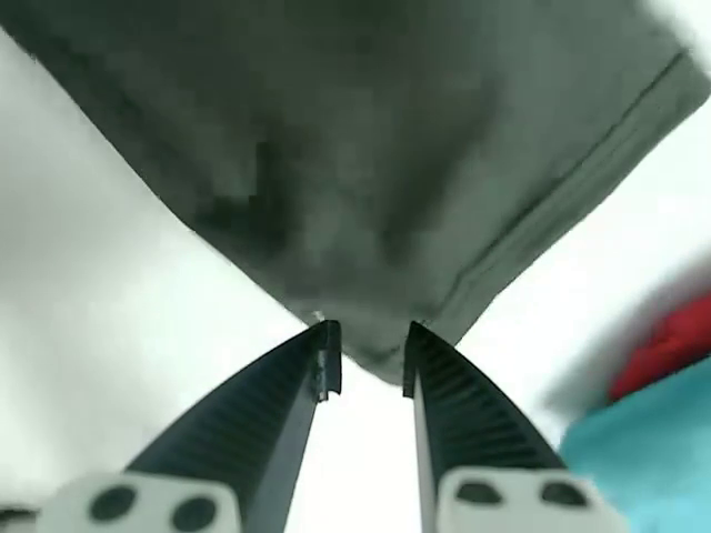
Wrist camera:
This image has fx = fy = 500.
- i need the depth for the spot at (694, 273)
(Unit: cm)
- Approximately 19.3 cm
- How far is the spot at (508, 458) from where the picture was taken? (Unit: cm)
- Approximately 8.4 cm
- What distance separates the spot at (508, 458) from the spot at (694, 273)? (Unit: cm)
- Approximately 15.2 cm
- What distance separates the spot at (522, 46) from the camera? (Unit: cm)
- Approximately 16.1 cm
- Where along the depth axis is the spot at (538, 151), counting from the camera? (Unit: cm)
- Approximately 17.4 cm
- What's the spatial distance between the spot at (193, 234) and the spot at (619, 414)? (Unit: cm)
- Approximately 17.0 cm
